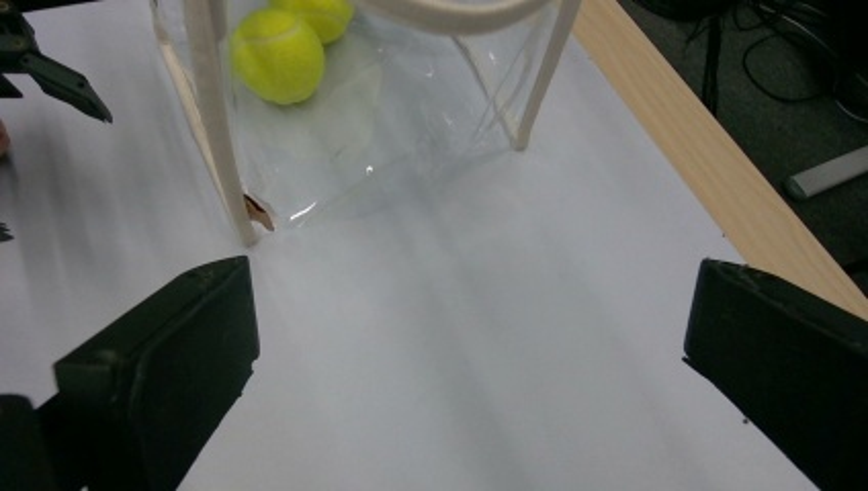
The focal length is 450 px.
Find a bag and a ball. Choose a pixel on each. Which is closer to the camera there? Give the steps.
Bag: pixel (389, 131), depth ≈ 36.1 cm
Ball: pixel (277, 56), depth ≈ 30.9 cm
Comparison: 30.9 < 36.1
Closer: ball
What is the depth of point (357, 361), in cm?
28.7
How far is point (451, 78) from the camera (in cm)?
38.9
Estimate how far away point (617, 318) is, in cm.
31.5
